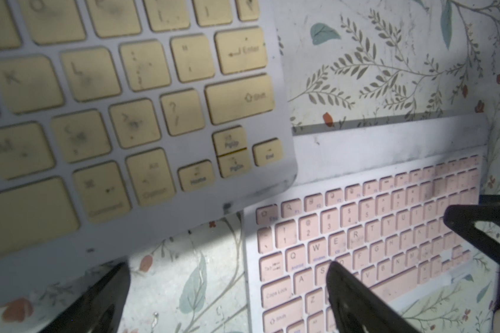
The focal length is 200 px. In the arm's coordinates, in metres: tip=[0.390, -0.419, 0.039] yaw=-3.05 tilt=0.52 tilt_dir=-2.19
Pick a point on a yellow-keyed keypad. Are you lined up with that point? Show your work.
Yellow-keyed keypad: at (127, 89)
Going straight down, the gripper lands at: (215, 253)
Error right in the picture: about -0.039 m
Error up in the picture: about 0.075 m
Picture right, in the arm's axes = (cos(yaw), sin(yaw)) = (cos(-3.05), sin(-3.05)) = (-0.996, -0.091)
Picture up, in the arm's axes = (-sin(yaw), cos(yaw)) = (0.091, -0.996)
Move = error right * picture right + error up * picture up = -0.039 * (-0.996, -0.091) + 0.075 * (0.091, -0.996) = (0.046, -0.071) m
Target = tip + move = (0.390, -0.419) + (0.046, -0.071) = (0.436, -0.490) m
Distance to move = sqrt(0.046^2 + (-0.071)^2) = 0.085 m
Lined up (within 0.02 m)? 0.085 >= 0.02, so no
